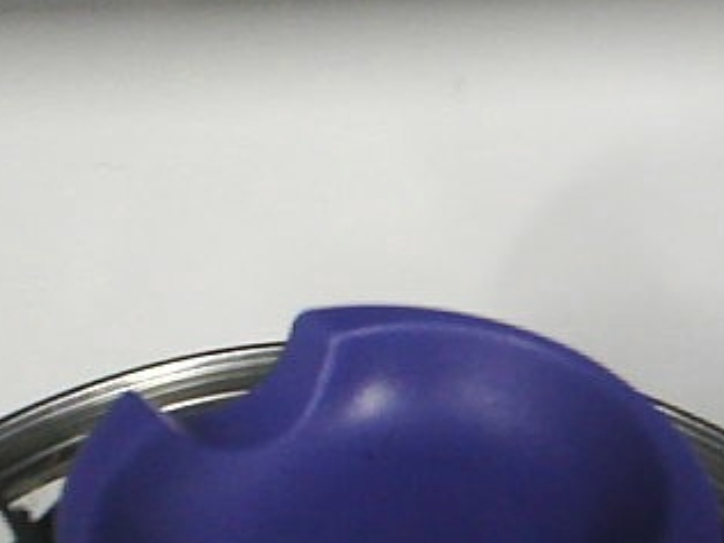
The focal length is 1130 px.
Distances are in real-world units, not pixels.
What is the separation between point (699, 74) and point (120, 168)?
217 millimetres

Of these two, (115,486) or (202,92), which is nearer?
(115,486)

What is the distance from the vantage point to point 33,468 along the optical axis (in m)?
0.165

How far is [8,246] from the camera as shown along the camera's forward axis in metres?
0.425

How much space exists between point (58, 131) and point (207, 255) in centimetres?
7.2

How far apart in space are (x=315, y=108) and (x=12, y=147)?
0.355ft

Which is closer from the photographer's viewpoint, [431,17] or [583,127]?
[431,17]

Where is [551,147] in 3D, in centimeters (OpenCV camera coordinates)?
(7.2, -4.7, 42.7)

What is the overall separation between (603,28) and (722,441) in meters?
0.250

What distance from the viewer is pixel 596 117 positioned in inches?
16.63

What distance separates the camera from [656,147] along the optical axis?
0.431 m

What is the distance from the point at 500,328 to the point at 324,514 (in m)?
0.027

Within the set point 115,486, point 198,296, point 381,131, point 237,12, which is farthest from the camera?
point 198,296

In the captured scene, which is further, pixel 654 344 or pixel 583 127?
pixel 654 344

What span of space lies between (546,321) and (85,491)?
0.381 meters

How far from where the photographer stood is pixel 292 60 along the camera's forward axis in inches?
15.72

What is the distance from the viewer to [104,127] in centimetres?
40.5

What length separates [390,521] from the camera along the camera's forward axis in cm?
10.9

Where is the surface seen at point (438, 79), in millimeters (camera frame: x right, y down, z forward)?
(28, -70, 408)

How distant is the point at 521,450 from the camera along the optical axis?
0.375 feet

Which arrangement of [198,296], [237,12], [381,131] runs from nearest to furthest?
[237,12] < [381,131] < [198,296]

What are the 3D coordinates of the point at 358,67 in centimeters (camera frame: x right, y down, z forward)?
(-0.1, -7.3, 40.3)

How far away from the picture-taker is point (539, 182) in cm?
43.4
